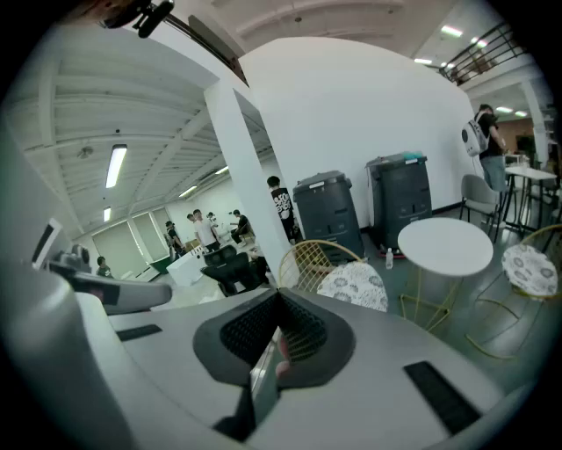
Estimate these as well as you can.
more remote of the spot at <354, 315> and the spot at <313, 303> ... the spot at <313, 303>
depth of the spot at <372, 318> ... 2 inches
closest between the spot at <245, 307> and the spot at <236, 292> ... the spot at <245, 307>
spatial distance the spot at <289, 293> to the spot at <313, 303> ... 1 inch
the spot at <231, 291> camera range ... 61 inches
true distance the spot at <245, 307> to the spot at <231, 291> ... 70 inches
the spot at <289, 293> z distance from camera ... 4 inches
d(the spot at <354, 315>, the spot at <236, 292>) ... 71 inches
